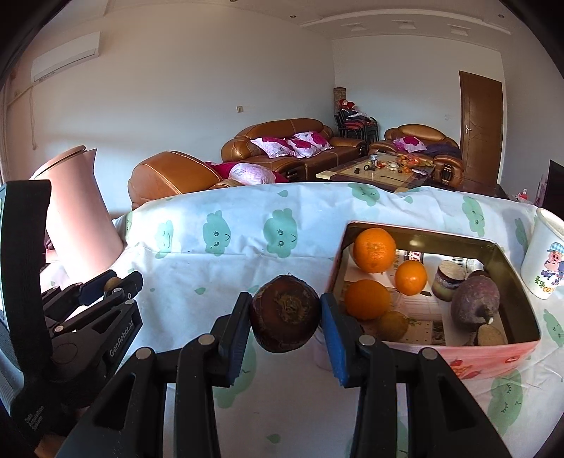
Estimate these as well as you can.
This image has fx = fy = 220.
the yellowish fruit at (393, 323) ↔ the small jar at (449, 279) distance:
8cm
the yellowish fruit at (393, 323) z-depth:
15cm
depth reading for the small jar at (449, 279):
16cm
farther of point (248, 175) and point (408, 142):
point (408, 142)
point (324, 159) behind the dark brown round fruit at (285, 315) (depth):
233cm
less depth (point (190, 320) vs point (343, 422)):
point (343, 422)
